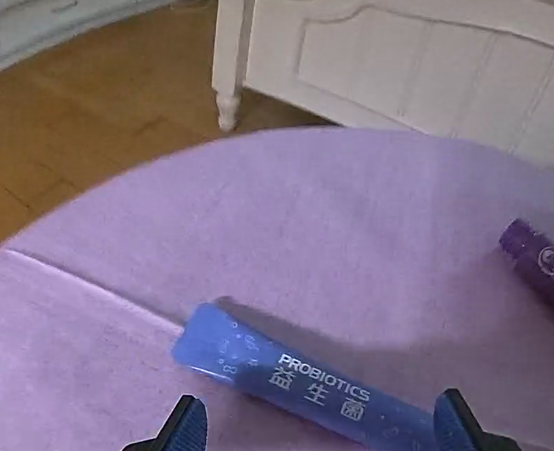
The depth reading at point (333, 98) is one hundred five centimetres.
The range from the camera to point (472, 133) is ninety centimetres.
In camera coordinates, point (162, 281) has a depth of sixteen centimetres.
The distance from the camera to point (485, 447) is eight centimetres.
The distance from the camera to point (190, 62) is one hundred fifty-seven centimetres.
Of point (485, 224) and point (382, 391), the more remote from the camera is point (485, 224).
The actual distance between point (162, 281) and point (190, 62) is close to one hundred fifty-eight centimetres.
